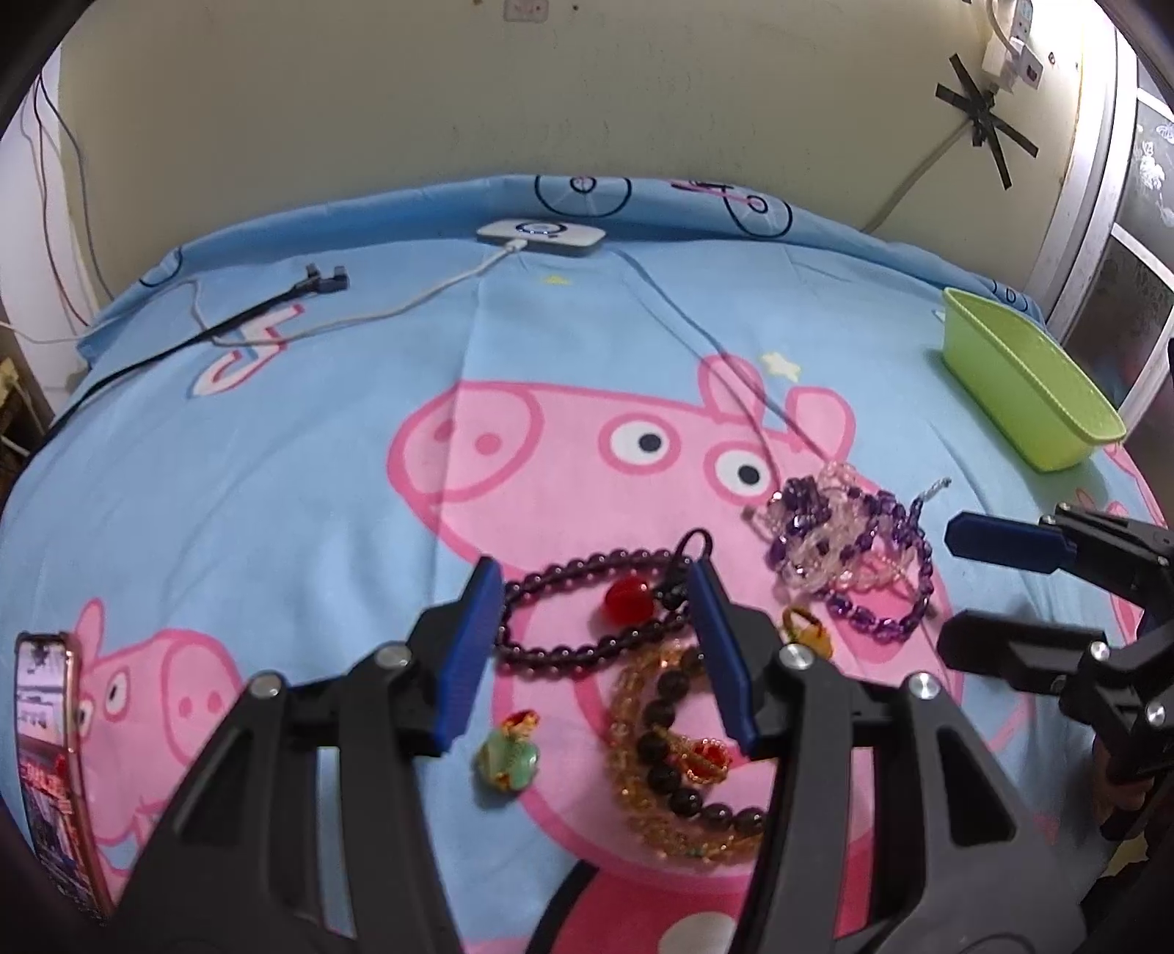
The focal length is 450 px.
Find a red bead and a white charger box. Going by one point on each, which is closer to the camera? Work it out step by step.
Red bead: pixel (624, 599), depth ≈ 13.1 cm
White charger box: pixel (541, 235), depth ≈ 31.4 cm
Depths: 13.1 < 31.4
Answer: red bead
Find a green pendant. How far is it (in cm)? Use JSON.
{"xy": [507, 764], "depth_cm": 9.4}
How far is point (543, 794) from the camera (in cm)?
9.7
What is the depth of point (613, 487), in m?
0.17
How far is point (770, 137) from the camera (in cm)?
31.2
